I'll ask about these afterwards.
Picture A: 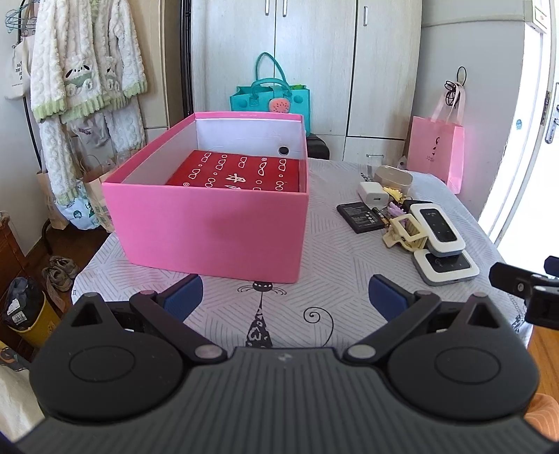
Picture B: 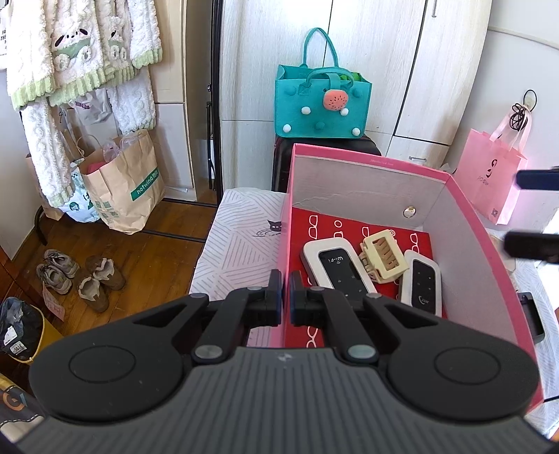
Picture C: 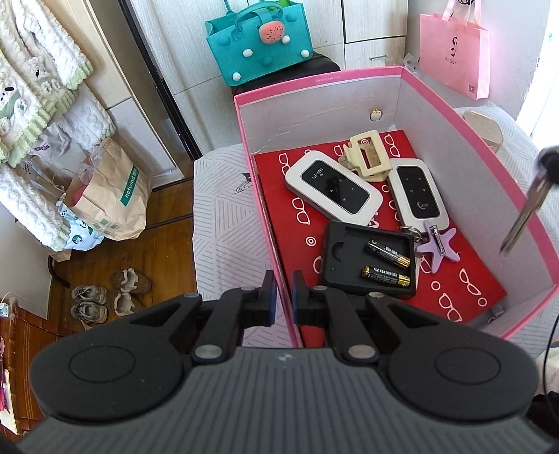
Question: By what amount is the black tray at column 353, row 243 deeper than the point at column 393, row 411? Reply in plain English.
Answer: Estimated 187 mm.

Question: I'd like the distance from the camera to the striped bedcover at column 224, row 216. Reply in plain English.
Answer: It's 297 mm away.

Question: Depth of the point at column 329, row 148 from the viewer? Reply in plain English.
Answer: 304 mm.

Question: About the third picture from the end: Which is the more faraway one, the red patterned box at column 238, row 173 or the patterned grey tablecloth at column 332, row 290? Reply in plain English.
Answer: The red patterned box is the farther one.

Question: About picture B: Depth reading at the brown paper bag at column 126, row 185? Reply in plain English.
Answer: 820 mm, roughly.

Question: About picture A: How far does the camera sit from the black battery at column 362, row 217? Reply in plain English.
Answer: Around 371 mm.

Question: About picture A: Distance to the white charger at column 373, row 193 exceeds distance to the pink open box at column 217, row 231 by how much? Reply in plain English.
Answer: Something like 172 mm.

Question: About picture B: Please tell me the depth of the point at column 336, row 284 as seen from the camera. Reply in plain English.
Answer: 233 mm or so.

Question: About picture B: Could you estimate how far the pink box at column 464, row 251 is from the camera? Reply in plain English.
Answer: It's roughly 239 mm from the lens.

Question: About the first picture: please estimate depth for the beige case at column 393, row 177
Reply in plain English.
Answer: Depth: 451 mm.

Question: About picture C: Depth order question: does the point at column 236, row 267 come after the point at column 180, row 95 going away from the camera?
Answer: nope

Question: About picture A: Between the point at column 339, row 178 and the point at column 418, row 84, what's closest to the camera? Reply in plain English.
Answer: That's the point at column 339, row 178.

